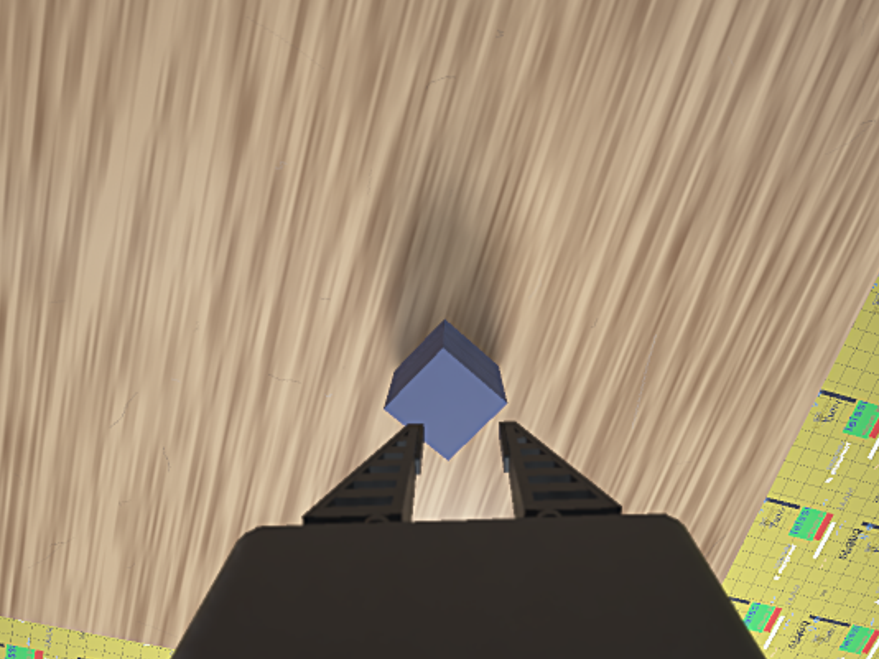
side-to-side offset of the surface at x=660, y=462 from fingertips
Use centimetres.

right: 10.6 cm

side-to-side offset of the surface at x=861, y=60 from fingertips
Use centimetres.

right: 17.6 cm

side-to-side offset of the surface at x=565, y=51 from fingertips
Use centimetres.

right: 4.6 cm

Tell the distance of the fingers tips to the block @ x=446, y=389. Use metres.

about 0.048 m

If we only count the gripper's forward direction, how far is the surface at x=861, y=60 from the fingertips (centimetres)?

about 8.9 cm

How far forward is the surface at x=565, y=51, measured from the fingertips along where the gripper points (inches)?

about 3.4 in

